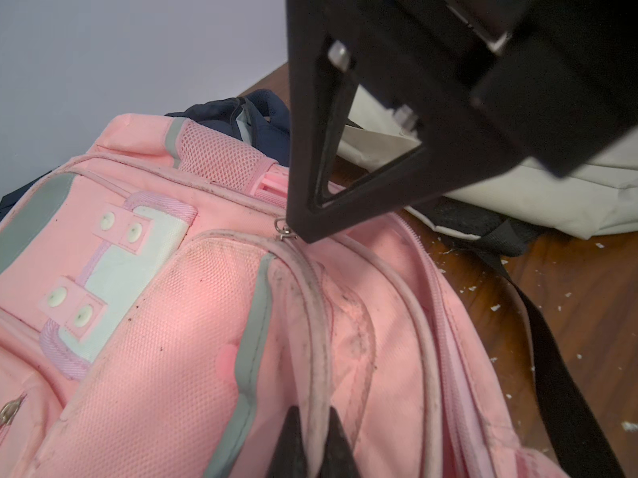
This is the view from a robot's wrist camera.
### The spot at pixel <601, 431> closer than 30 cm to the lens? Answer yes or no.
yes

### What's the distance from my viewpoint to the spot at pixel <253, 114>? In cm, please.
approximately 32.8 cm

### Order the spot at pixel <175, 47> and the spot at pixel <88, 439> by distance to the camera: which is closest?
the spot at pixel <88, 439>

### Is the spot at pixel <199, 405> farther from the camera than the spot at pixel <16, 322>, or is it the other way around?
the spot at pixel <16, 322>

